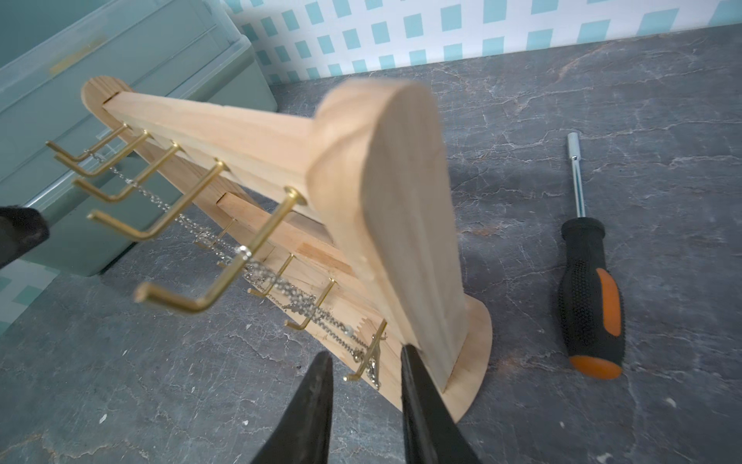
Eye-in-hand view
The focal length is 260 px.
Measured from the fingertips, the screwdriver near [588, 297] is 14.8 cm away.
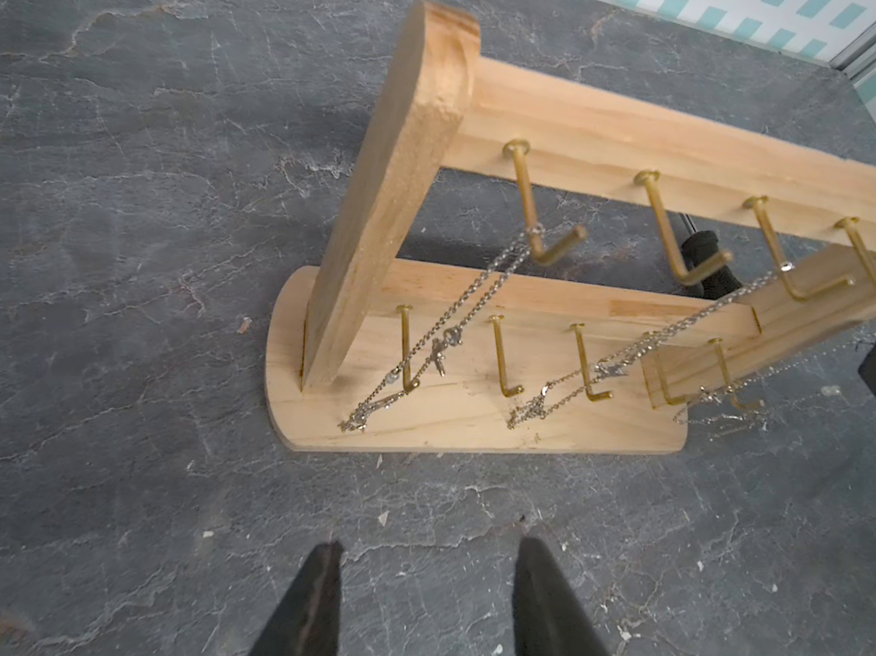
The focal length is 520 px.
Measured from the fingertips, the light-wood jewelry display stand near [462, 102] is 8.8 cm away.
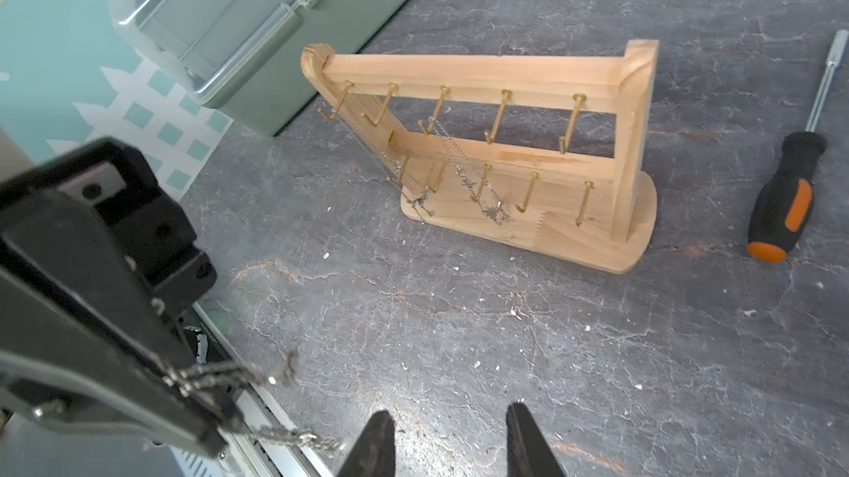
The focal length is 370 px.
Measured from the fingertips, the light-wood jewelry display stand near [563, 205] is 28.1 cm away.
